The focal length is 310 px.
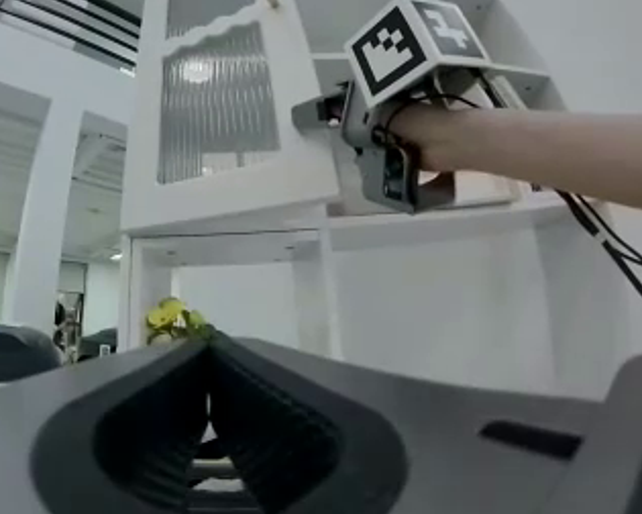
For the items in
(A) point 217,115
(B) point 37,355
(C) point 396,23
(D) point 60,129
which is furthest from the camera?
(D) point 60,129

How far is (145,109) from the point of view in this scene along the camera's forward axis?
1.246 ft

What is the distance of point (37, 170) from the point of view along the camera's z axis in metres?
1.128

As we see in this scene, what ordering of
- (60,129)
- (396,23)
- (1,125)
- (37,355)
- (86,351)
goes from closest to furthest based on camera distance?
(396,23)
(37,355)
(86,351)
(60,129)
(1,125)

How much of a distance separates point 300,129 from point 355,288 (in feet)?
3.007

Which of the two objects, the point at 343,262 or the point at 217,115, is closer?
the point at 217,115

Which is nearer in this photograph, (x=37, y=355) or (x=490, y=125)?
(x=490, y=125)

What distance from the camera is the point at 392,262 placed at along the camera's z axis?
45.54 inches

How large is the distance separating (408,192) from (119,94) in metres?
2.163

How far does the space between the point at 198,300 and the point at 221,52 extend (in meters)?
1.420

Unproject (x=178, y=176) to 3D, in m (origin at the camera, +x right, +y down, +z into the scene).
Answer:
(-0.183, -0.104, 0.365)

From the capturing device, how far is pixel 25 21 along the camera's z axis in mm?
1076

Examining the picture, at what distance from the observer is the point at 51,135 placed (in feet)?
3.900

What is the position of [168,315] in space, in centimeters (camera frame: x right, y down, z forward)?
(-21.2, 9.2, 41.1)

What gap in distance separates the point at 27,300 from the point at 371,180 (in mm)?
1653

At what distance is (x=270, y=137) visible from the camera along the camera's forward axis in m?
0.354

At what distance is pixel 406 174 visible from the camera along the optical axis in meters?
0.261

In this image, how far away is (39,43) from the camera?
105.8 cm

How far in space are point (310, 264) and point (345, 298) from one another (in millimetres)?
739

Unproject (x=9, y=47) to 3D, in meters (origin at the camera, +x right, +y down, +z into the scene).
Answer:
(-1.730, -1.189, 0.896)

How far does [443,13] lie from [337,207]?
0.308m

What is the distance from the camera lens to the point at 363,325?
3.881ft

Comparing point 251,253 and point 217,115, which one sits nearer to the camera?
point 217,115
